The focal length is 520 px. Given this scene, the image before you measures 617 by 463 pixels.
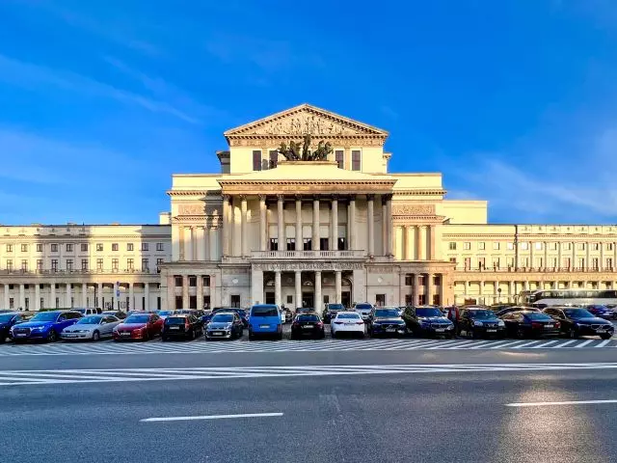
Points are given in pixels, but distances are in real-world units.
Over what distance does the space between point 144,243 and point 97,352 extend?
5869cm

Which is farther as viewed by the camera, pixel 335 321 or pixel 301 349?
pixel 335 321

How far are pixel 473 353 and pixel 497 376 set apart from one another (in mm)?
6145

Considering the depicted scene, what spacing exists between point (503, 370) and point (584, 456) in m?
7.69

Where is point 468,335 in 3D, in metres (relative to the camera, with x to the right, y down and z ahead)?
(8.60, 5.58, 28.27)

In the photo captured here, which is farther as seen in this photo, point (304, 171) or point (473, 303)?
point (473, 303)

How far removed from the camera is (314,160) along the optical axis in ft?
209

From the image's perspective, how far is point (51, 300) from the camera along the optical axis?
7418 centimetres

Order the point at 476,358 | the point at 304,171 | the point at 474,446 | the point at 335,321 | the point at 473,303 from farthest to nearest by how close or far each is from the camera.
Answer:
the point at 473,303 > the point at 304,171 > the point at 335,321 > the point at 476,358 > the point at 474,446

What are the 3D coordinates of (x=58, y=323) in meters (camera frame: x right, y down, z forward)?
(-13.05, 4.80, 27.24)

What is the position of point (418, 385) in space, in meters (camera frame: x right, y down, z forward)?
(2.55, 3.54, 12.08)

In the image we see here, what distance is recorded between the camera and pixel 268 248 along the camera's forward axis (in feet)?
211

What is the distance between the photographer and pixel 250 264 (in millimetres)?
61557

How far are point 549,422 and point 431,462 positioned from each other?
3071 mm

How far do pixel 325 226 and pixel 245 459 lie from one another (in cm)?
5964

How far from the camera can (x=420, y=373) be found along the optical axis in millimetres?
13861

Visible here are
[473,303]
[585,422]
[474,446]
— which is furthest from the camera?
[473,303]

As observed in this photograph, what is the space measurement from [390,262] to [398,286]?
2.98 m

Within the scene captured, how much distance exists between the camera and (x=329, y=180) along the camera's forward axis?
6183 cm

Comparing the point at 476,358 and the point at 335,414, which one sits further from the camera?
the point at 476,358

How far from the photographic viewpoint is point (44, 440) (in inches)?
310

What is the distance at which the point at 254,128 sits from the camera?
6846 cm

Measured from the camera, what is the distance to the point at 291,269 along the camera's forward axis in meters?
58.1
